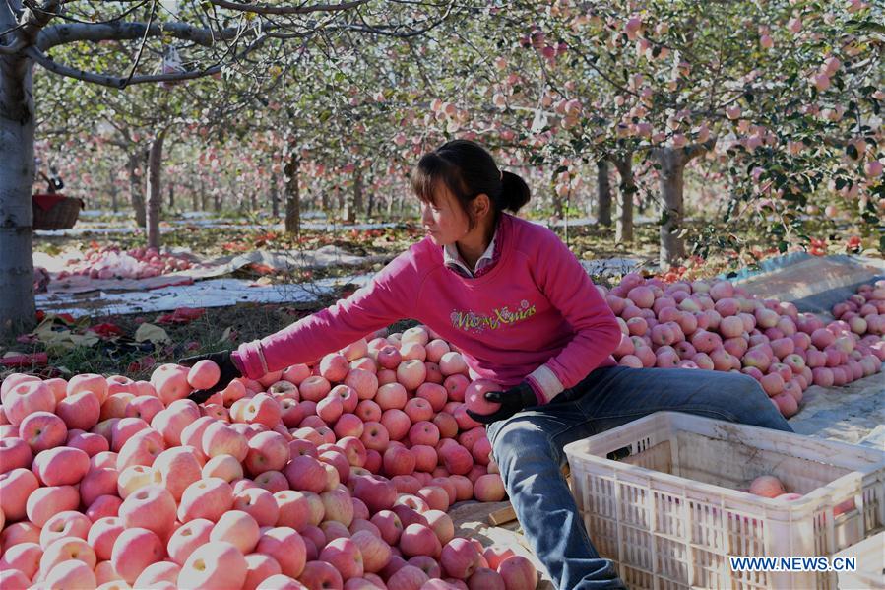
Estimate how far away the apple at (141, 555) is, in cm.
192.8
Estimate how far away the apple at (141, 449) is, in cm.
235.4
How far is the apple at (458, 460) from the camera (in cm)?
330.3
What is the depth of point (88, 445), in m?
2.457
